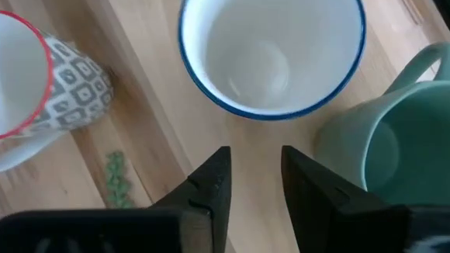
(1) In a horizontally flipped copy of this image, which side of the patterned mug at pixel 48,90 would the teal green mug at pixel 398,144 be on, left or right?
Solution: left
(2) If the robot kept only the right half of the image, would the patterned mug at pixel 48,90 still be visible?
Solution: no
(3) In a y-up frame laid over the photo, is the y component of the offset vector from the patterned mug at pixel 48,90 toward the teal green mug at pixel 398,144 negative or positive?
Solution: negative
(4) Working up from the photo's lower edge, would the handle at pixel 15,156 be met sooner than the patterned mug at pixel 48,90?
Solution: yes
